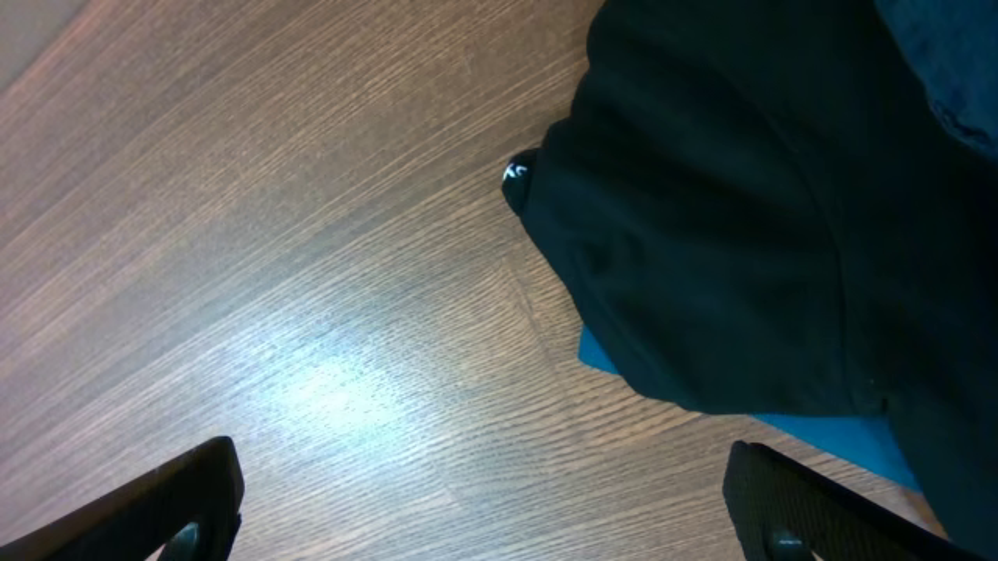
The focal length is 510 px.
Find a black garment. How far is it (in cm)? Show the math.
Position in the image: (750, 200)
Endpoints: (732, 411), (900, 56)
Apparent size = √((900 - 732)² + (411 - 56)²) = 393 px
True size ≈ 14.1 cm
Distance = focal length × true size / apparent size = 510 × 14.1 / 393 = 18.3 cm
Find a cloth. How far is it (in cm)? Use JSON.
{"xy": [850, 437], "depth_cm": 19.4}
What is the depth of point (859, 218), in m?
0.179
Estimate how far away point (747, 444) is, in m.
0.090
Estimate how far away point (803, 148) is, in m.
0.185
